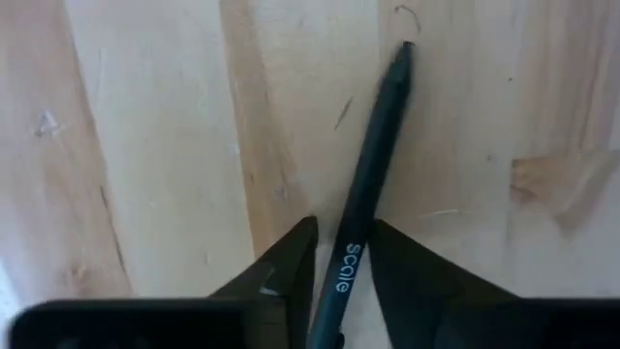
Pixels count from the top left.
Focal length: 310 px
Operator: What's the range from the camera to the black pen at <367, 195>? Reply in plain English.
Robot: The depth at the black pen at <367, 195> is 95 millimeters.
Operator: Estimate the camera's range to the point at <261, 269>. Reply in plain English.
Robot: As far as I can tell, the point at <261, 269> is 69 millimeters from the camera.
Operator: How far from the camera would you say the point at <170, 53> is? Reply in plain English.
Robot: Along the camera's viewing axis, the point at <170, 53> is 84 millimeters out.
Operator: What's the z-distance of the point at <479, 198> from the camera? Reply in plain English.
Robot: The depth of the point at <479, 198> is 100 millimeters.
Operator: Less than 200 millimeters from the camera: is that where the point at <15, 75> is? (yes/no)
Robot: Yes.
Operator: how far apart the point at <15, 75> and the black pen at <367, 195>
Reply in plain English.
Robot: The distance separating the point at <15, 75> and the black pen at <367, 195> is roughly 103 millimeters.
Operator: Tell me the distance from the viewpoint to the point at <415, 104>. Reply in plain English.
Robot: The point at <415, 104> lies at roughly 91 millimeters from the camera.
